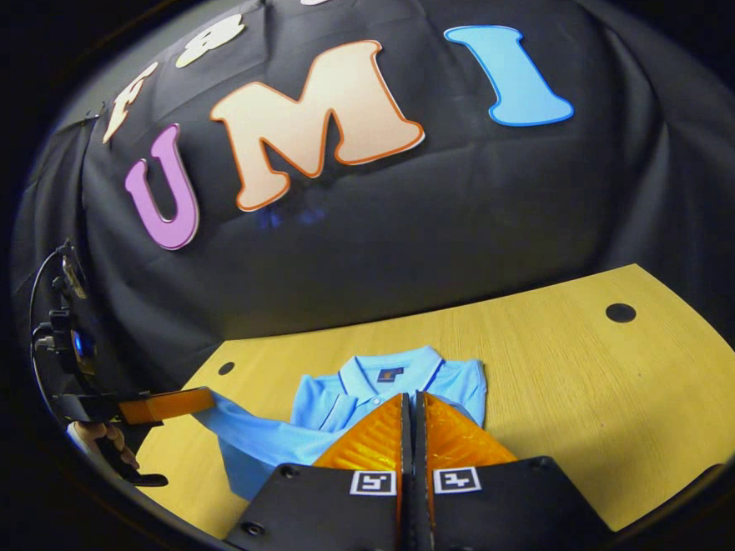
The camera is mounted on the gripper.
**Question:** The point at (623,324) — depth? [mm]
**Answer:** I'd say 263 mm.

**Question:** What's the camera depth reading for the point at (540,298)? [mm]
**Answer:** About 420 mm from the camera.

**Question:** Depth of the point at (420,479) from the viewer? [mm]
**Answer:** It's 62 mm away.

**Question:** If I'm looking through this camera, how far away is the point at (492,117)? [mm]
**Answer:** Depth: 329 mm.

**Question:** Give me the range from the camera to the point at (536,459). [mm]
**Answer:** Around 52 mm.

**Question:** Am I right that the point at (324,312) is closer to the camera than the point at (406,456), or not?
**Answer:** no

**Question:** what is distance between the point at (406,456) and the point at (420,479)
[mm]
**Answer:** That's roughly 15 mm.

**Question:** How far are the point at (492,117) and the point at (536,459) from each other? [mm]
**Answer:** Looks like 482 mm.

